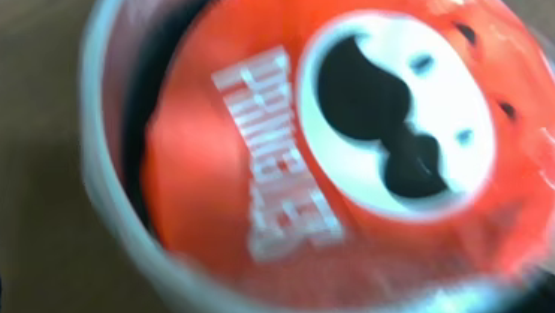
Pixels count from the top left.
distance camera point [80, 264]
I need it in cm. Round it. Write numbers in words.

fifteen centimetres

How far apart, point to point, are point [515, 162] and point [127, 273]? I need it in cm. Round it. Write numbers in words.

twelve centimetres

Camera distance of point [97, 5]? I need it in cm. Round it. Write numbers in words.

eighteen centimetres

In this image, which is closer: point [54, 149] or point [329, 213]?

point [329, 213]

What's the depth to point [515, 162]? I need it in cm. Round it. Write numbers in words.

seven centimetres

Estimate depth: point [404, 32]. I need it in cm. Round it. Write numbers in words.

eight centimetres

